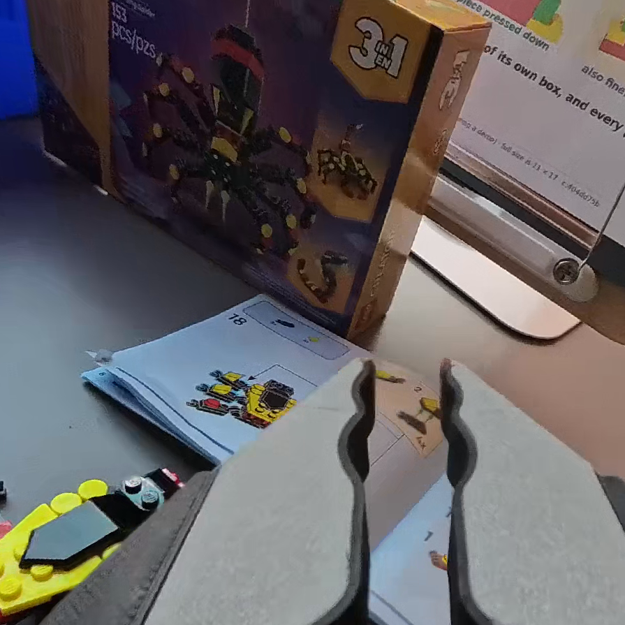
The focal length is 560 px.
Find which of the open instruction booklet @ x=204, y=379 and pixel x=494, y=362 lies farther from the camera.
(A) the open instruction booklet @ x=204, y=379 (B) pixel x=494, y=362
B
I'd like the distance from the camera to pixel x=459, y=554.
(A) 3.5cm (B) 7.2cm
B
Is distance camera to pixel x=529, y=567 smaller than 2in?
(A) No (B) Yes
A
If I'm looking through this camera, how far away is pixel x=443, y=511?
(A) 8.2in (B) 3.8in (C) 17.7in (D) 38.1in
A
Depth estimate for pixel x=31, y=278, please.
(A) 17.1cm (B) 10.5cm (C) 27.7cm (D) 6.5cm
C
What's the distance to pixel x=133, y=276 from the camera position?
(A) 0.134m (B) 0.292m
B
